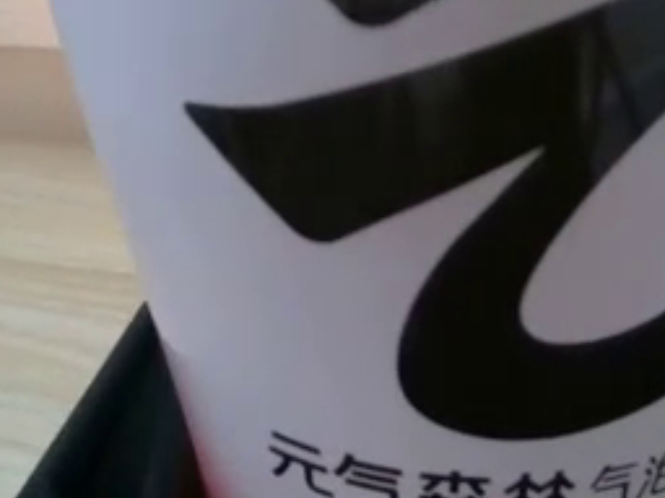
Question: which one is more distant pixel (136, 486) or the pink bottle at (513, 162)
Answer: pixel (136, 486)

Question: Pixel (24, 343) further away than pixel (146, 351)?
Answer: Yes

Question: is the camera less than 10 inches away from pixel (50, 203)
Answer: No

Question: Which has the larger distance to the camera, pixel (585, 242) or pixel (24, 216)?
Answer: pixel (24, 216)

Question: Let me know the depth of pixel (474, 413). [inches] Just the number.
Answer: 2.5

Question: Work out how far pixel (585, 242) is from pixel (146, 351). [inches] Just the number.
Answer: 2.4

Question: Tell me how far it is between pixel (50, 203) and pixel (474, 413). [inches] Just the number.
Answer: 12.7

